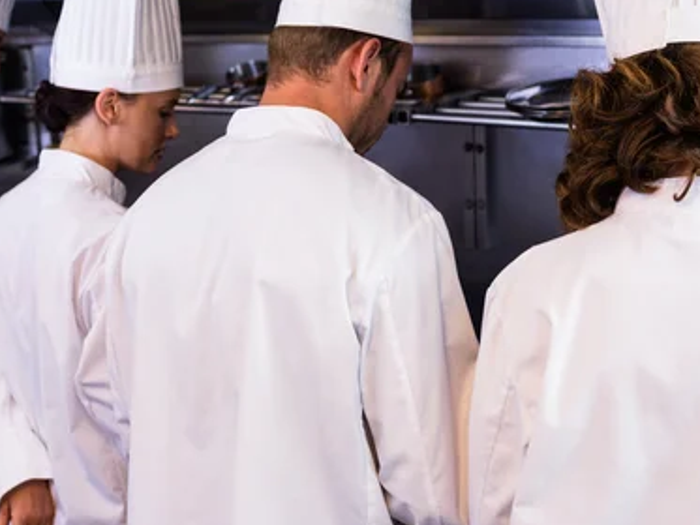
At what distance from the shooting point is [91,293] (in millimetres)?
1378

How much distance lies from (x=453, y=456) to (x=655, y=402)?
27 centimetres

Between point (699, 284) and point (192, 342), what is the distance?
544 millimetres

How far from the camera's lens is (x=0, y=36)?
6.36 feet

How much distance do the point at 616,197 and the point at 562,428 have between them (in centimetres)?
23

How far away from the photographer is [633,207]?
979mm

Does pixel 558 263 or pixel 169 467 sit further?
pixel 169 467

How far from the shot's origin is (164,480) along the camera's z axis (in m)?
1.22

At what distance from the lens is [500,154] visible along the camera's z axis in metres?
2.09

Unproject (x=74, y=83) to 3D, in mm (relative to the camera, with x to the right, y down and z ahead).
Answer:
(-403, -262, 1551)

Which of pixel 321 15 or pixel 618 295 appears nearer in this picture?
pixel 618 295

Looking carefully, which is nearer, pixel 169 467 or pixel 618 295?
pixel 618 295

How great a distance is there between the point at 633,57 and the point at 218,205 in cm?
46

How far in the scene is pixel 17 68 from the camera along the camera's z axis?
8.39ft

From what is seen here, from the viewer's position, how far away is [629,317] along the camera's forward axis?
946 millimetres

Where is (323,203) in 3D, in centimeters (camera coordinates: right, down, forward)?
(-3, -6, 113)

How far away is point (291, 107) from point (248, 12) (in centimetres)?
113

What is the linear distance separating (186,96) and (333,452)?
3.68 ft

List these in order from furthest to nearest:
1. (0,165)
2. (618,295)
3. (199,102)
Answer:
(0,165) → (199,102) → (618,295)

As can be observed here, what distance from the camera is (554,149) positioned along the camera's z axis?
205cm

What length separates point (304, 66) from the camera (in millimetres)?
1229

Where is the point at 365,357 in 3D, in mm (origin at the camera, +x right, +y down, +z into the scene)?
(16, 101, 1132)

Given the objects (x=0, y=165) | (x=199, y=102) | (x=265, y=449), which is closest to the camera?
(x=265, y=449)
